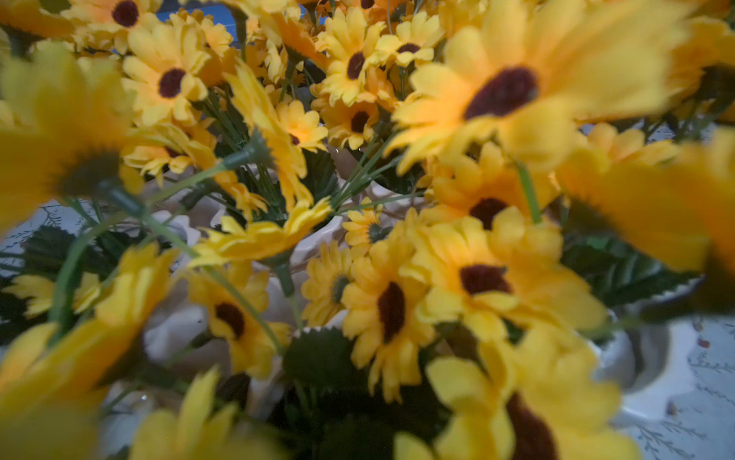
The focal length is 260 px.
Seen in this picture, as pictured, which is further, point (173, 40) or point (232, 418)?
point (173, 40)

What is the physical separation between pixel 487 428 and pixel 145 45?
148 mm

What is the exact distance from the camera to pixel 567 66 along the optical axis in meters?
0.055

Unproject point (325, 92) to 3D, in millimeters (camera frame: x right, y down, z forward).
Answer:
(-21, -64, 129)

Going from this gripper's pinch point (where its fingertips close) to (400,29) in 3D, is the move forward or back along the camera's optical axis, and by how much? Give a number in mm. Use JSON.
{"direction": "forward", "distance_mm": 35}

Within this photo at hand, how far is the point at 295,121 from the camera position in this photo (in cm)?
12.9

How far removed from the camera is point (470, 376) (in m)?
0.049

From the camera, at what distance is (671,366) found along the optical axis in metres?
0.089

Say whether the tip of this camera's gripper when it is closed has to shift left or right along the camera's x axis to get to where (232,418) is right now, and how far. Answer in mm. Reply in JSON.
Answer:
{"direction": "left", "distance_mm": 31}

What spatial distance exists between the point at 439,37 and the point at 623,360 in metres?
0.146

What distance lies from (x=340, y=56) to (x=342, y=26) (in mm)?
14

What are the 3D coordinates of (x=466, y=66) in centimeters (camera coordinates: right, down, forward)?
(2.6, -4.0, 6.8)

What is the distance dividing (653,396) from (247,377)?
133mm

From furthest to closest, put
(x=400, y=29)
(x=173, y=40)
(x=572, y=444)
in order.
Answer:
(x=400, y=29) → (x=173, y=40) → (x=572, y=444)

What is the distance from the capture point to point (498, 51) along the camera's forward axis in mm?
63

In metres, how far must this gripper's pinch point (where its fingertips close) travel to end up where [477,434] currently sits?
0.058

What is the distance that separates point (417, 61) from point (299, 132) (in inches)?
2.46

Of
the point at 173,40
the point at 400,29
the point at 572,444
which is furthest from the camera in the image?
the point at 400,29

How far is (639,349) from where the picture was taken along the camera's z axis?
0.334ft

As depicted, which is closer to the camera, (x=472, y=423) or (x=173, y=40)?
(x=472, y=423)

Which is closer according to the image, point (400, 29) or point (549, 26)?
point (549, 26)

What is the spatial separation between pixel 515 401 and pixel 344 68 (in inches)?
5.21

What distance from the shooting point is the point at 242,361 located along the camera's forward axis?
0.250ft

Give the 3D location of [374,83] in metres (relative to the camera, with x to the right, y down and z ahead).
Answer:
(0.003, -0.062, 0.117)

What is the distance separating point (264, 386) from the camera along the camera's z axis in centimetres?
7.8

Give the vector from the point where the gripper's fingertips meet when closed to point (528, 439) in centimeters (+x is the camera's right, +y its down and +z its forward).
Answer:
(2.6, -1.8, -5.3)

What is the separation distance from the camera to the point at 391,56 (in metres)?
0.119
